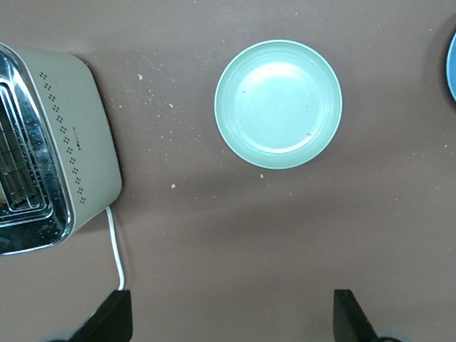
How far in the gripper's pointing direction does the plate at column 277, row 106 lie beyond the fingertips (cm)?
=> 40 centimetres ahead.
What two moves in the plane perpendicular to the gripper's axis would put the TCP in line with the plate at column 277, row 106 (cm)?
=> You'd move 4 centimetres right and 13 centimetres up.
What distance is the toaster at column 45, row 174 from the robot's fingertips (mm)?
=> 330 millimetres from the fingertips.
